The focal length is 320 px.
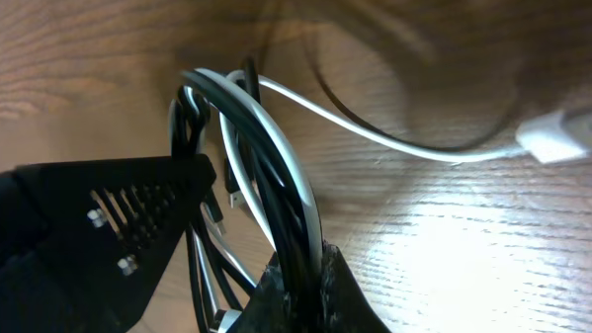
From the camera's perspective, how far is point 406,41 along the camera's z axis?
0.415 ft

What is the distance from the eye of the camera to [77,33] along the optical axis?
0.257m

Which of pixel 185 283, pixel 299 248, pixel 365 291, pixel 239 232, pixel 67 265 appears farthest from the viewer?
pixel 185 283

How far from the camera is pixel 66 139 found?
0.319 meters

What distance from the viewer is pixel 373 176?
0.150 m

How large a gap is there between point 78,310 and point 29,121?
36.2 centimetres

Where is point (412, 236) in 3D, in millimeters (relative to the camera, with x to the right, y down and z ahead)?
(54, 32, 147)

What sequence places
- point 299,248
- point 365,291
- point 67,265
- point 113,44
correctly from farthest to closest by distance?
point 113,44 > point 365,291 > point 67,265 > point 299,248

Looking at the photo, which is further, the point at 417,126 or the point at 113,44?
the point at 113,44

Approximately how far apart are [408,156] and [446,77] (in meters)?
0.035

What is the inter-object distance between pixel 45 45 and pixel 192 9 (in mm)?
201

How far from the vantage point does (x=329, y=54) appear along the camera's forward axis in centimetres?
14.6

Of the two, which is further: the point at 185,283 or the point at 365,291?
the point at 185,283

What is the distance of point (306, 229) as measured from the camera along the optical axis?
7.7cm

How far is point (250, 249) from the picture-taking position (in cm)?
21.1

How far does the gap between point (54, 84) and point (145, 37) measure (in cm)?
15.7

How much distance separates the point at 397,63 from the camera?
0.131m

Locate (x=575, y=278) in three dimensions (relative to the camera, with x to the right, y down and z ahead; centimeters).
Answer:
(10.3, 4.1, 11.7)

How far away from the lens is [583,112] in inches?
4.06

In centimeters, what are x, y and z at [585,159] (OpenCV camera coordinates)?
(9.8, -0.2, 10.6)

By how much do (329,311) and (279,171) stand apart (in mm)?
33
